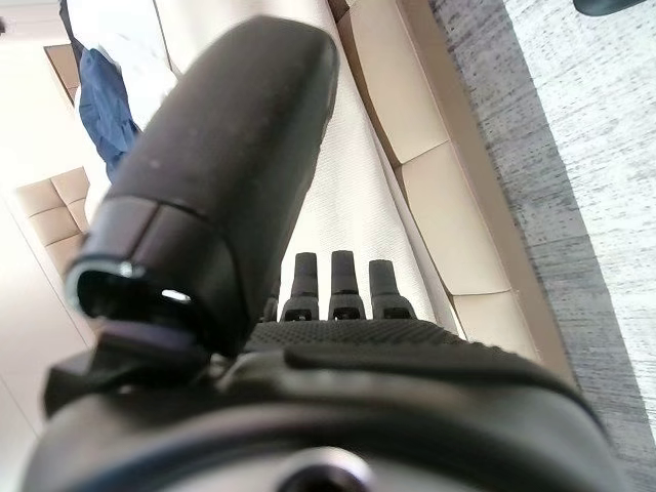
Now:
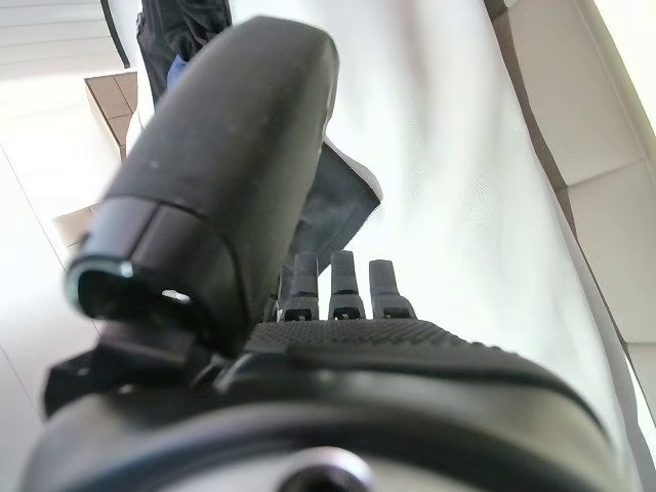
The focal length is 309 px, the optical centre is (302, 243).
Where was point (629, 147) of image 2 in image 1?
[442, 131]
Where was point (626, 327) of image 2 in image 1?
[451, 282]
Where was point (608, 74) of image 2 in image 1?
[425, 68]
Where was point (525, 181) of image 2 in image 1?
[360, 159]
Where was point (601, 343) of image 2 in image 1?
[426, 293]
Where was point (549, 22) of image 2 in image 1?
[382, 20]
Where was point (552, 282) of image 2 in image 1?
[381, 242]
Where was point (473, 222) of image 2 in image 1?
[315, 192]
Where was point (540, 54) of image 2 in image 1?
[376, 49]
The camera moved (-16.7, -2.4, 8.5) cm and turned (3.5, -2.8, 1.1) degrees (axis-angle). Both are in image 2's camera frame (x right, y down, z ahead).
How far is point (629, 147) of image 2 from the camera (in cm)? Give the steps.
Match in image 1: (442, 131)
Lens distortion: small
Without the rotation = (442, 131) rotated by (-3.5, 2.8, -1.1) degrees = (455, 147)
Shift in x = 455 - 629 = -174 px
Pixels from centre = 455 - 302 = 153 px
Depth = (focal length · move right - pixels from centre · move ahead) / shift = (309 · (-16.7) - 153 · 8.5) / (-174) = (-5160.3 - 1300.5) / (-174) = -6460.8 / (-174) = 37.1 cm
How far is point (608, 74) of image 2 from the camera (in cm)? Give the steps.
Match in image 1: (425, 68)
Lens distortion: small
Without the rotation = (425, 68) rotated by (-3.5, 2.8, -1.1) degrees = (435, 86)
Shift in x = 435 - 608 = -173 px
Pixels from centre = 435 - 302 = 133 px
Depth = (focal length · move right - pixels from centre · move ahead) / shift = (309 · (-16.7) - 133 · 8.5) / (-173) = (-5160.3 - 1130.5) / (-173) = -6290.8 / (-173) = 36.4 cm
